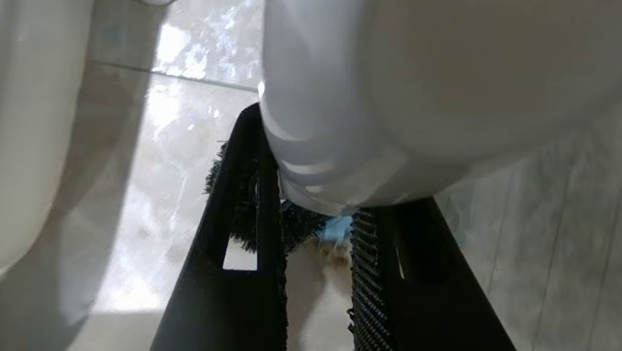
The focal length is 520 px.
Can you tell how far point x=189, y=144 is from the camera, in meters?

It's 0.678 m away.

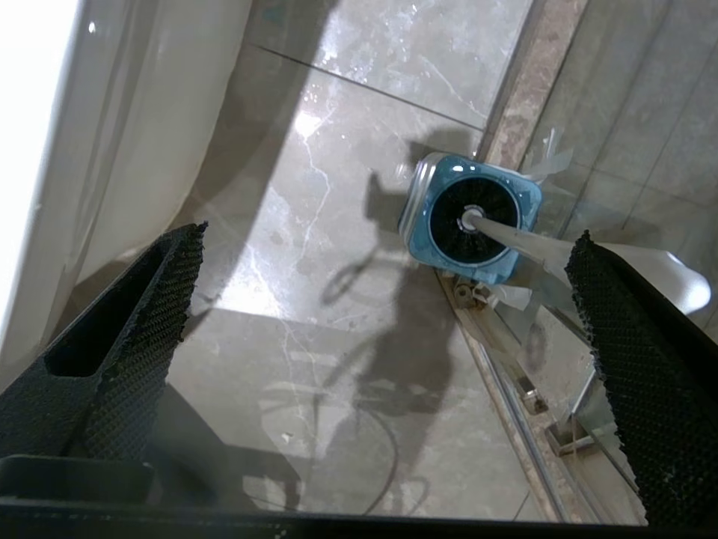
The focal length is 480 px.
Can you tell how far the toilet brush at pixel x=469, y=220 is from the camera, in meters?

It's 0.442 m away.

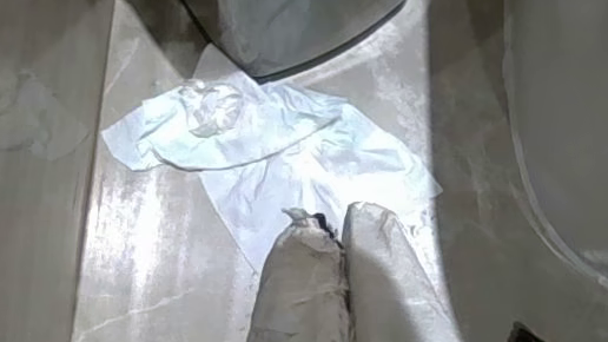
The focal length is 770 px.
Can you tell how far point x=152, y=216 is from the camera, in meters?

It's 0.643 m away.

